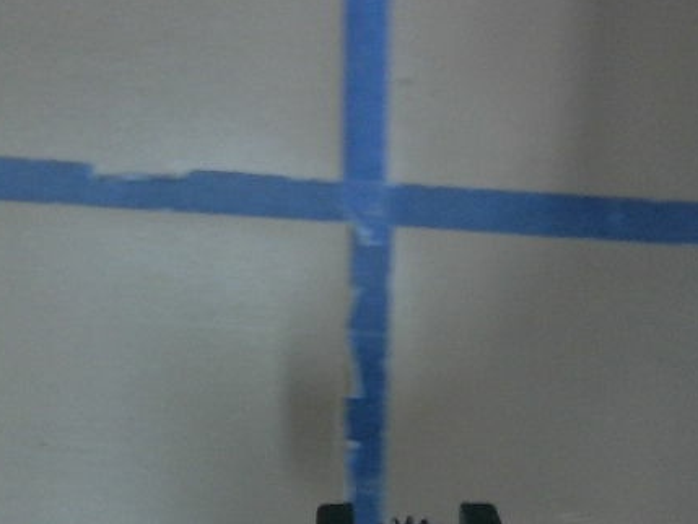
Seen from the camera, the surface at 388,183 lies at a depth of 6.7 inches.
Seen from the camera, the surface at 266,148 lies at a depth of 6.7 inches.
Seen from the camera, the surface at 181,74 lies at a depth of 6.6 inches.
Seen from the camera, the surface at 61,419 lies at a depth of 7.2 inches.
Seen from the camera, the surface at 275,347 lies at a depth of 7.0 inches.
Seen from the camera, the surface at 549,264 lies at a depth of 6.8 inches.
